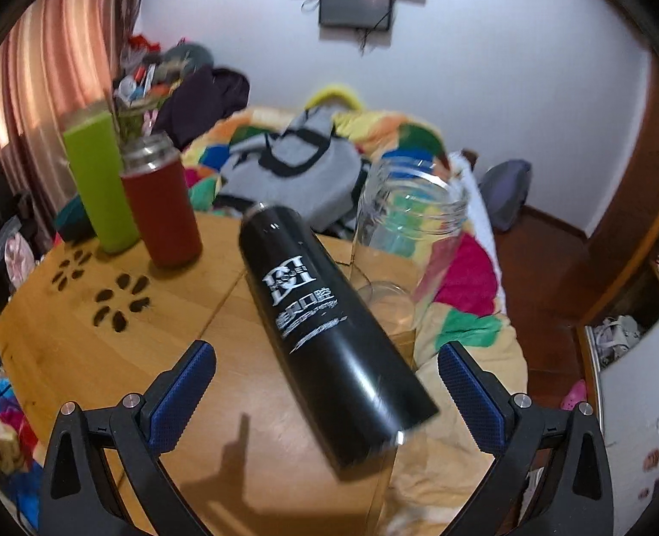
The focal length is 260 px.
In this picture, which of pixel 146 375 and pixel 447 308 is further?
pixel 447 308

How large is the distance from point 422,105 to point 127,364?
170.5 cm

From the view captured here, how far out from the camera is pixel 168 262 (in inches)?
8.94

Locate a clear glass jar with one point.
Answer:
(408, 239)

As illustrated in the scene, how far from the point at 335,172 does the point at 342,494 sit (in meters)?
0.449

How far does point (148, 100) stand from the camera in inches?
44.55

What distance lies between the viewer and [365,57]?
1.164m

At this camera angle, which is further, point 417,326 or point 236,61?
point 236,61

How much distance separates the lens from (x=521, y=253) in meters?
1.279

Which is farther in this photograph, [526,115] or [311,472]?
[526,115]

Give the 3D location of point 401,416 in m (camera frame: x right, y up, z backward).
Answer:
(0.033, -0.068, -0.104)

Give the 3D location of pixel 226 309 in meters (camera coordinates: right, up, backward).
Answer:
(-0.086, -0.034, -0.207)

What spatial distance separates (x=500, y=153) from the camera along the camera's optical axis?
52.12 inches

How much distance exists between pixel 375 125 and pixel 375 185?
74.4 centimetres

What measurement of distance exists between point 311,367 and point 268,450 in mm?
68

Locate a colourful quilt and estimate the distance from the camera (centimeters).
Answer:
[459,277], 37.9 centimeters

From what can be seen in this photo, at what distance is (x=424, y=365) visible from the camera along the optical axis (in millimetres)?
323

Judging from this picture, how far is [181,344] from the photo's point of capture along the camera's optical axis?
0.583 ft

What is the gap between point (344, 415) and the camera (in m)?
0.112
